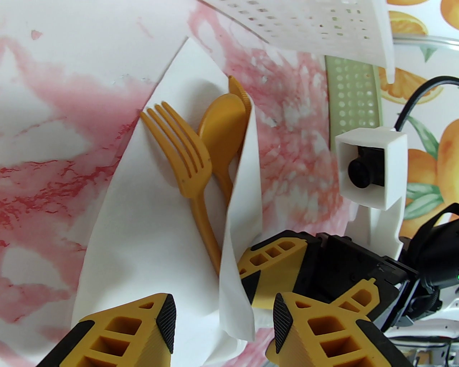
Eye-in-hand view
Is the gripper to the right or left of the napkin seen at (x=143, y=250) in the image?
right
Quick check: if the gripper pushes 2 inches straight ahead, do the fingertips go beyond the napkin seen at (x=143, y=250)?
yes
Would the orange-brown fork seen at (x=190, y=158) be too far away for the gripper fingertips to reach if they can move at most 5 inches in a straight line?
no
